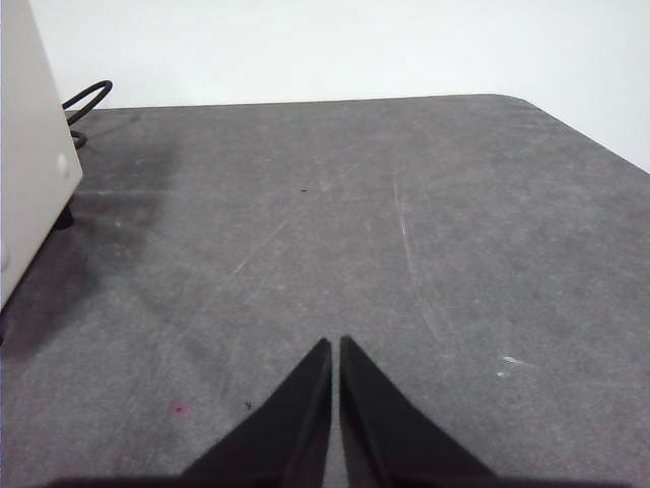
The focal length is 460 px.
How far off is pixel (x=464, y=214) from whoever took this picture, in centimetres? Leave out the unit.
41.7

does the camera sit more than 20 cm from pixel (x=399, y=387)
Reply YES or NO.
YES.

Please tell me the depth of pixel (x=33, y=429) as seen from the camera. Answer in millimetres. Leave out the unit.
230

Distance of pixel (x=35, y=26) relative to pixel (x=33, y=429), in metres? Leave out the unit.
0.267

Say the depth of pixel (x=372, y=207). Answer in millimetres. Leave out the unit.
424

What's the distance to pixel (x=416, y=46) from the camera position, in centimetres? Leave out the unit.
66.4

